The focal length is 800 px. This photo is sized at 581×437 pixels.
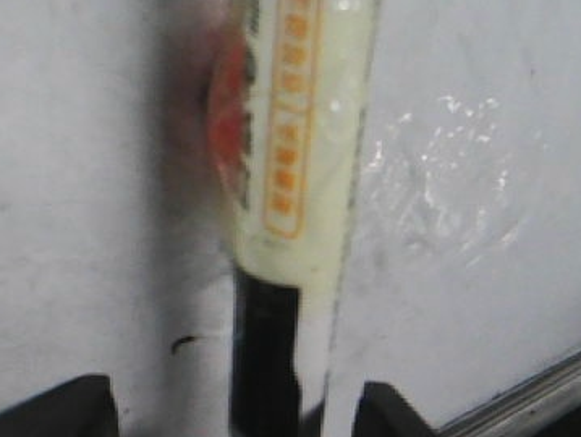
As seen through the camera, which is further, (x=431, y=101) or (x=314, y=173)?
(x=431, y=101)

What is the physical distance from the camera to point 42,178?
0.346ft

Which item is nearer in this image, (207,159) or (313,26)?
(313,26)

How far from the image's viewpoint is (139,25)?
105 mm

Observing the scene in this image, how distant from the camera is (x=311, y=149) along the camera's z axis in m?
0.091

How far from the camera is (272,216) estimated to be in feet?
0.310

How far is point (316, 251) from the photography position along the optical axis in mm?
97

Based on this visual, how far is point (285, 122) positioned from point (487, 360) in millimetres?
156

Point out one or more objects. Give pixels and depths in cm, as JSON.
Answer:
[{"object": "tiny black dash", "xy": [185, 340], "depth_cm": 13.7}, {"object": "marker", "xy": [306, 97], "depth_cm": 8.8}]

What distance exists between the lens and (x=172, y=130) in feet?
0.378

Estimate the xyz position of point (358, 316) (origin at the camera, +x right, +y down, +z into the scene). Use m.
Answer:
(0.014, 0.021, 0.172)

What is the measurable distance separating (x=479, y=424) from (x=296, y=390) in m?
0.147

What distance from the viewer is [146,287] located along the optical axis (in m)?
0.126

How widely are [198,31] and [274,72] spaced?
0.091 feet

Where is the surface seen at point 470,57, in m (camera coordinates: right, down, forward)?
(0.036, -0.032, 0.163)

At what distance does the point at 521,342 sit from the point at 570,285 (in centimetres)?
2.4

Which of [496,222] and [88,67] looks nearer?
[88,67]

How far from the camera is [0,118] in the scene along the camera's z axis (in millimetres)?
98
